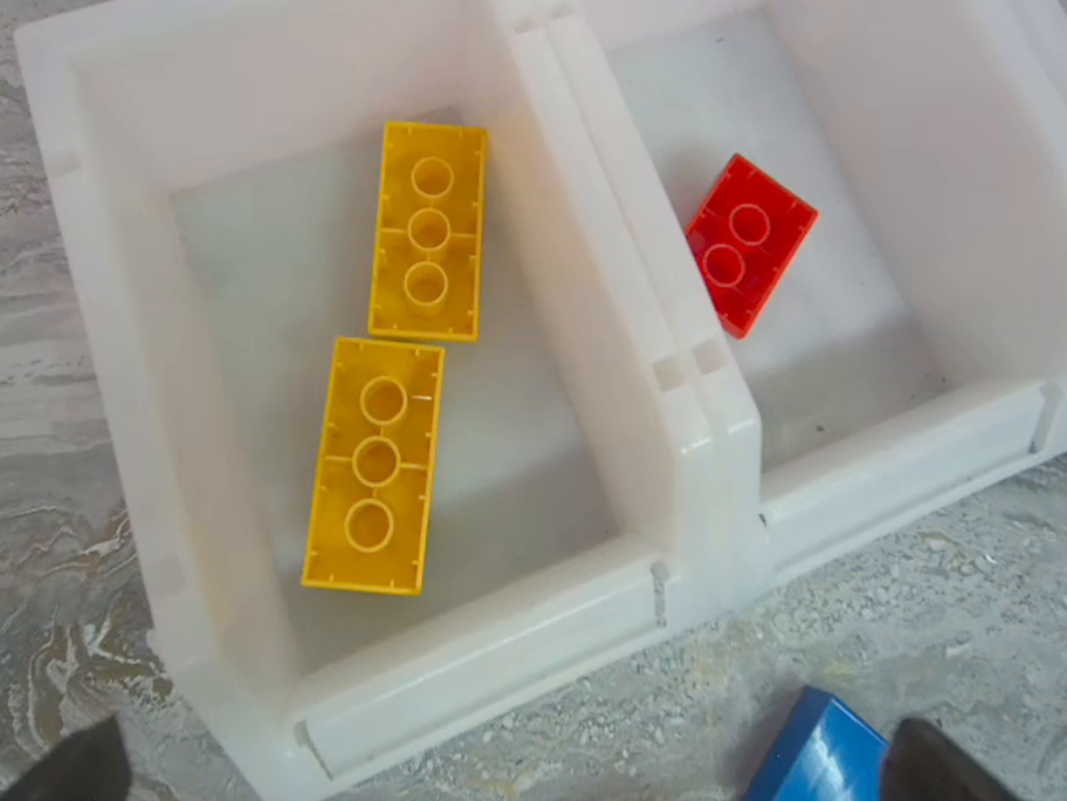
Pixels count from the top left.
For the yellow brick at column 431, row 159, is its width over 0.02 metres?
yes
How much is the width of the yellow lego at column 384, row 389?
I'd estimate 1.3 inches.
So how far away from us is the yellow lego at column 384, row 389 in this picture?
The yellow lego at column 384, row 389 sits about 9.0 inches away.
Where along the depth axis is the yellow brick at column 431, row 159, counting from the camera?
About 9.5 inches.
